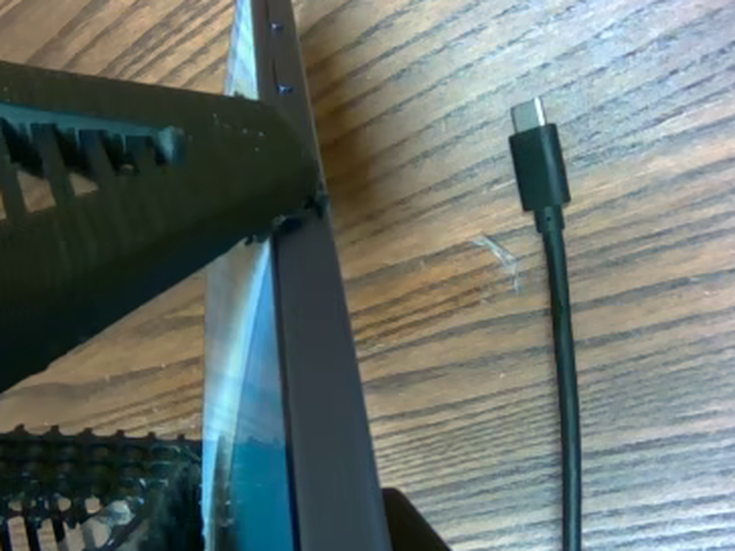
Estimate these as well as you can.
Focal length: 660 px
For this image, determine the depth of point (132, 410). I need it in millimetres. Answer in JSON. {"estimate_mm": 217}
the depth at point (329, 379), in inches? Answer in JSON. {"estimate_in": 2.6}
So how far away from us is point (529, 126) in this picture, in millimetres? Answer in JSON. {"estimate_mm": 174}
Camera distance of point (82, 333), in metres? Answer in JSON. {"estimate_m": 0.056}
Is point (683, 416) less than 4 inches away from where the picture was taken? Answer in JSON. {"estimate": false}
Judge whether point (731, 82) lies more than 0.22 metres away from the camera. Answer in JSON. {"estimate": false}
